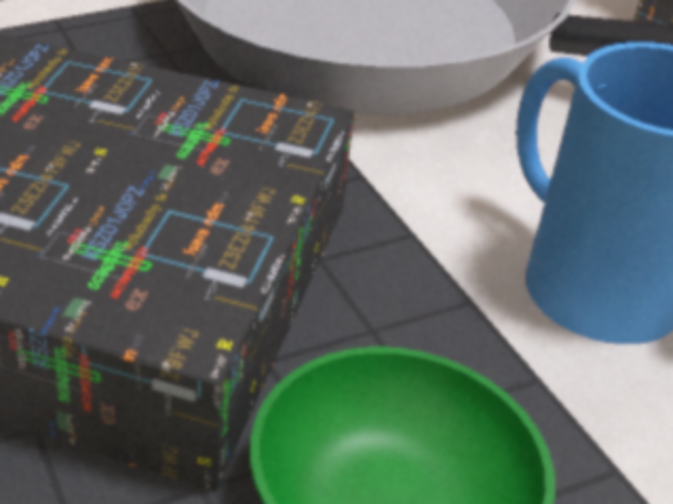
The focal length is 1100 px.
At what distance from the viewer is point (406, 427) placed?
1.393 feet

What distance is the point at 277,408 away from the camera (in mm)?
399

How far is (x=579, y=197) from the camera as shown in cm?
45.1

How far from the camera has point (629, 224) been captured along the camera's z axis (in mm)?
443

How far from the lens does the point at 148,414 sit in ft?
1.259

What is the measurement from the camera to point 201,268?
1.331ft

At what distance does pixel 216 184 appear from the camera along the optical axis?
1.461 ft
